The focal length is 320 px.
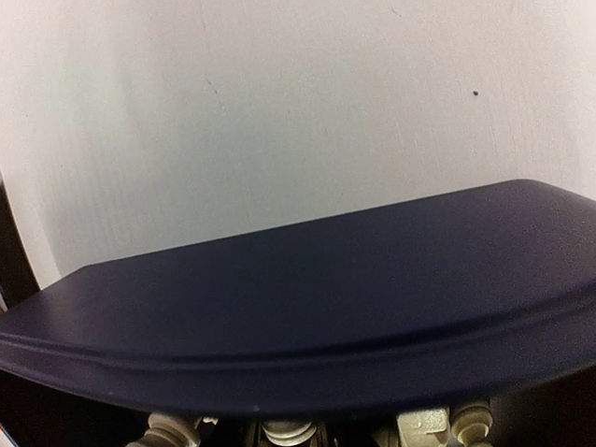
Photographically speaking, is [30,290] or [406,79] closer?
[406,79]

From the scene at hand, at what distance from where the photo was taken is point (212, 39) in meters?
0.074

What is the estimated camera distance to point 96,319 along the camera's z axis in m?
0.050

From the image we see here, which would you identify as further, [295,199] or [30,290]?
[30,290]

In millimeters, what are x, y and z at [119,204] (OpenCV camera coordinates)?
(-58, -6, 93)

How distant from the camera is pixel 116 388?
3.2cm

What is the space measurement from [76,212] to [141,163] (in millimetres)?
39

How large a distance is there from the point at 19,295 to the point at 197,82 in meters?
0.129

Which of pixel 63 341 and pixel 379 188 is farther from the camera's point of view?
pixel 379 188

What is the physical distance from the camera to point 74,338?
4.4 cm

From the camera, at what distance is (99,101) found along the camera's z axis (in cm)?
8.5

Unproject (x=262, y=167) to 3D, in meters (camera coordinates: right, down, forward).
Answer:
(-0.009, -0.014, 0.081)

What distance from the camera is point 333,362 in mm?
30

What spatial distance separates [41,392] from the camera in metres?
0.081

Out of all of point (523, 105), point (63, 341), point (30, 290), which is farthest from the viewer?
point (30, 290)

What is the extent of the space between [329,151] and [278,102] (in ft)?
0.058

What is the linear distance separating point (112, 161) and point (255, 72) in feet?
0.177

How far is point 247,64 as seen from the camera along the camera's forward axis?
74 millimetres

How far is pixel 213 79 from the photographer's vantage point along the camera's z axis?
77mm

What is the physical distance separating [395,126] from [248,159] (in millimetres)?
38

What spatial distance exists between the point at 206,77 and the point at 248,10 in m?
0.021

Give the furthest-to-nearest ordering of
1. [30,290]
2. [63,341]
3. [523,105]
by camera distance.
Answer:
[30,290] > [523,105] > [63,341]

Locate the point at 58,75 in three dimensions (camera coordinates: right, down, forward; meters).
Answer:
(-0.087, -0.054, 0.085)
